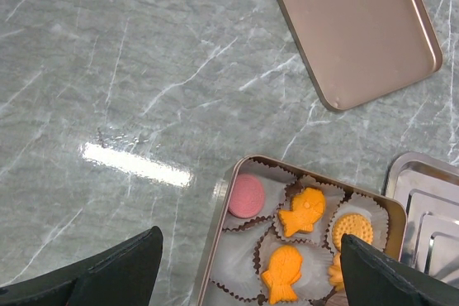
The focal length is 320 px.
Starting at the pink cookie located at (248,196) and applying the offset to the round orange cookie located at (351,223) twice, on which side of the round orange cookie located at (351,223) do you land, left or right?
Right.

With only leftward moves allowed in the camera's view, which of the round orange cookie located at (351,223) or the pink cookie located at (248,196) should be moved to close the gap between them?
The round orange cookie.

